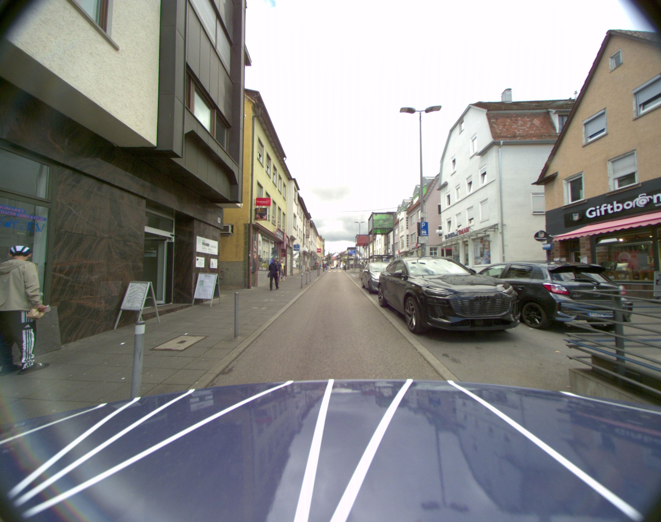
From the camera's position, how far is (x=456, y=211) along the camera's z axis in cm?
2367

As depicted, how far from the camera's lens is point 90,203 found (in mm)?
4471

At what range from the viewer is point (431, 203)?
104 feet

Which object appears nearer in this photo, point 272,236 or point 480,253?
point 272,236

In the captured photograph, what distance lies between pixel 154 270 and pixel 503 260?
21.2 m

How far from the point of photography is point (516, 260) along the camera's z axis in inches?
676

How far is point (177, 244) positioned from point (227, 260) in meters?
4.86

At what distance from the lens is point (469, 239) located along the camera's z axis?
2134 cm

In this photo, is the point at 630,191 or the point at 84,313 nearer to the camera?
the point at 84,313

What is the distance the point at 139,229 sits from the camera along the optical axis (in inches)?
221

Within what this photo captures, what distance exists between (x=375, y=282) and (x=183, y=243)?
25.3 feet

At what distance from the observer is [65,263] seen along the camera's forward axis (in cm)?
406

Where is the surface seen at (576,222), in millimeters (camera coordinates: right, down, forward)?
(12338, -2043, 11678)

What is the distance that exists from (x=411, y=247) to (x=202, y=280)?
3503 centimetres

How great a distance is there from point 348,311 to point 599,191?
1321 cm

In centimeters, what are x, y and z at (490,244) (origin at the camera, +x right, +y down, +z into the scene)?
(1281, -150, 1870)

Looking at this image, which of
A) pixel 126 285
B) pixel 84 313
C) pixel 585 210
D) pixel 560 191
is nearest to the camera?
pixel 84 313

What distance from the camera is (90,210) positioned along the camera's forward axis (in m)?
4.49

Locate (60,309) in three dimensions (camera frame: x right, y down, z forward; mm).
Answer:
(-4681, 799, 4010)

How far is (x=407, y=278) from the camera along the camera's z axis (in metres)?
5.53

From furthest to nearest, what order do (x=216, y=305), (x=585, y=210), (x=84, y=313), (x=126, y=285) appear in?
(x=585, y=210)
(x=216, y=305)
(x=126, y=285)
(x=84, y=313)

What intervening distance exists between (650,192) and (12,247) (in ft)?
65.9

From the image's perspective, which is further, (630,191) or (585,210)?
(585,210)
